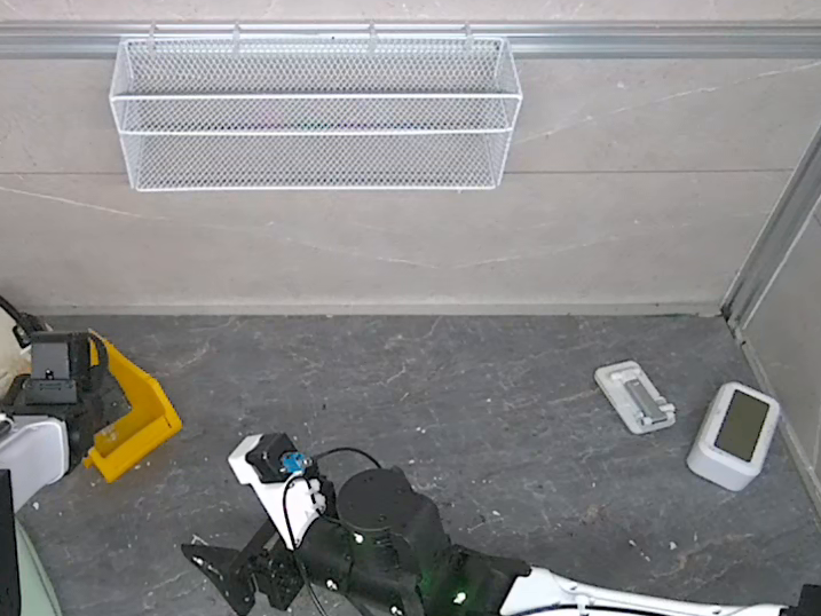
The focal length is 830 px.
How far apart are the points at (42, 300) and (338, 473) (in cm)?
53.8
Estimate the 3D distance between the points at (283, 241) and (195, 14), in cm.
33.9
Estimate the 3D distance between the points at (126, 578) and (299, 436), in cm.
28.4
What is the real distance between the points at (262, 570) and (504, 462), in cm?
50.1
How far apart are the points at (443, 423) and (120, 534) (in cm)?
43.8
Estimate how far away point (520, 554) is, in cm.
98.6
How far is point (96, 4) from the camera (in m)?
0.914
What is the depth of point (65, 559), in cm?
98.4
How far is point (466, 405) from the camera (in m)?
1.127
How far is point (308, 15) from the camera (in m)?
0.929
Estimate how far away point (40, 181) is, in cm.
109.6
